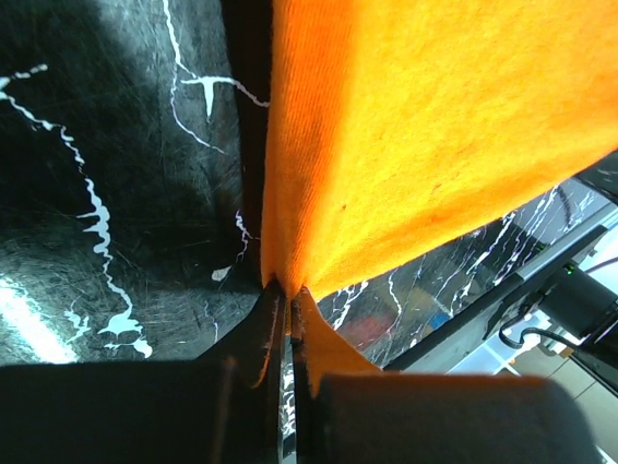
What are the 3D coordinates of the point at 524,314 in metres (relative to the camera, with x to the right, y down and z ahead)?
(0.240, 0.093, 0.478)

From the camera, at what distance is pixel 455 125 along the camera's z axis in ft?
0.465

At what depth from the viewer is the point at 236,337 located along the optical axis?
9.4 centimetres

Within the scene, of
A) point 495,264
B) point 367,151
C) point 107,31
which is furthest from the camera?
point 495,264

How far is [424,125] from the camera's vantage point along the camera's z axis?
0.436ft

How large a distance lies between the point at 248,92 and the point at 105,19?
0.033 m

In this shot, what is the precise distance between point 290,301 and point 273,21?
0.251 feet

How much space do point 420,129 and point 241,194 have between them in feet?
0.198

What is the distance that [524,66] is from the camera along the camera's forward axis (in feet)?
0.462

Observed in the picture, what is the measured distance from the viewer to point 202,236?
114mm

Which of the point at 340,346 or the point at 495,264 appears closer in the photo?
the point at 340,346

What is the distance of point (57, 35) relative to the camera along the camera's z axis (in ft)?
0.215

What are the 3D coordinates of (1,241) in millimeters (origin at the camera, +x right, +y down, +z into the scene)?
(-60, 2, 80)

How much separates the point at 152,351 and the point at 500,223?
0.222 meters

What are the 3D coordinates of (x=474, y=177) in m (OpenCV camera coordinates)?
(0.066, -0.022, 0.172)

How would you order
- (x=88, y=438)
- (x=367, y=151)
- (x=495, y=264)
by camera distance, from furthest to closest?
(x=495, y=264)
(x=367, y=151)
(x=88, y=438)

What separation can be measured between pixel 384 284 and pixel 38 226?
164 mm

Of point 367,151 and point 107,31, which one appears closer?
point 107,31

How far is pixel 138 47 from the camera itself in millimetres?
74

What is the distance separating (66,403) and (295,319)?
82mm

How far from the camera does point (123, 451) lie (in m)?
0.030

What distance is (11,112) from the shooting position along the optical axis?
6.8 centimetres
